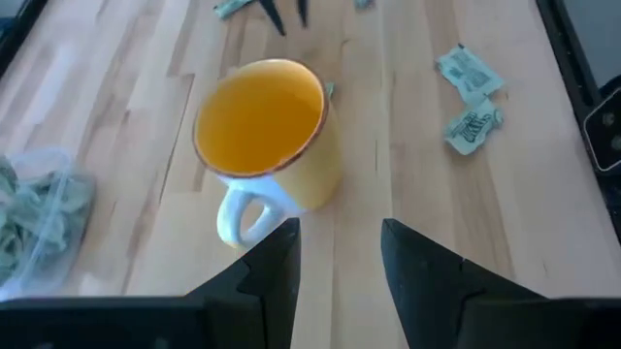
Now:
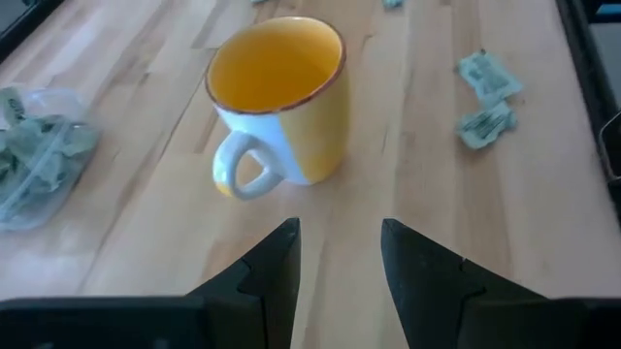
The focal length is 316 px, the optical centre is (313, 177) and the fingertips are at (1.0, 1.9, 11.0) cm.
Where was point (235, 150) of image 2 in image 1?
[236, 209]
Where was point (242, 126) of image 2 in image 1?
[238, 185]
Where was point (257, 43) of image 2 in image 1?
[239, 92]
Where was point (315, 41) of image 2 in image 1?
[295, 81]
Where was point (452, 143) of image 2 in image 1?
[442, 149]
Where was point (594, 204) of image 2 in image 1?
[585, 197]
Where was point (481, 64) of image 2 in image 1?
[461, 60]
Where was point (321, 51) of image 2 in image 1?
[303, 88]
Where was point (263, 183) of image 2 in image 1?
[266, 224]
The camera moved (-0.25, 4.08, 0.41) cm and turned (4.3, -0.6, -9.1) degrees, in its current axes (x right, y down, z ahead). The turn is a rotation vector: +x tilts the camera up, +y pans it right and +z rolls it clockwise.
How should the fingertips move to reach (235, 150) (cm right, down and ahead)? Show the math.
In image 1: (236, 209)
Lens distortion: small
With the camera's turn undone = (236, 209) rotated by (-4.3, 0.6, 9.1) degrees = (233, 221)
Shift in y = 221 - 150 = 71 px
Pixels from centre = 221 - 177 = 44 px
Depth = (focal length * move down - pixels from centre * move ahead) / shift = (316 * 4.08 - 44 * 0.41) / 71 = (1289.28 - 18.04) / 71 = 1271.24 / 71 = 17.9 cm
Right of the camera = (x - centre x) * depth / focal length = (235 - 313) * 17.9 / 316 = -4.4 cm
Down from the camera = (y - centre y) * depth / focal length = (150 - 177) * 17.9 / 316 = -1.5 cm
From the fingertips = (right, down, depth) - fingertips = (-4.4, -1.5, 17.9) - (1.0, 1.9, 11.0) = (-5.4, -3.4, 6.9) cm
Between the fingers? no
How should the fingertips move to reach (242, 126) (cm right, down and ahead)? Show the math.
In image 1: (238, 185)
Lens distortion: small
With the camera's turn undone = (238, 185) rotated by (-4.3, 0.6, 9.1) degrees = (239, 197)
Shift in y = 197 - 126 = 71 px
Pixels from centre = 197 - 177 = 20 px
Depth = (focal length * move down - pixels from centre * move ahead) / shift = (316 * 4.08 - 20 * 0.41) / 71 = (1289.28 - 8.2) / 71 = 1281.08 / 71 = 18.0 cm
Right of the camera = (x - centre x) * depth / focal length = (242 - 313) * 18.0 / 316 = -4.0 cm
Down from the camera = (y - centre y) * depth / focal length = (126 - 177) * 18.0 / 316 = -2.9 cm
From the fingertips = (right, down, depth) - fingertips = (-4.0, -2.9, 18.0) - (1.0, 1.9, 11.0) = (-5.0, -4.8, 7.0) cm
Between the fingers? no
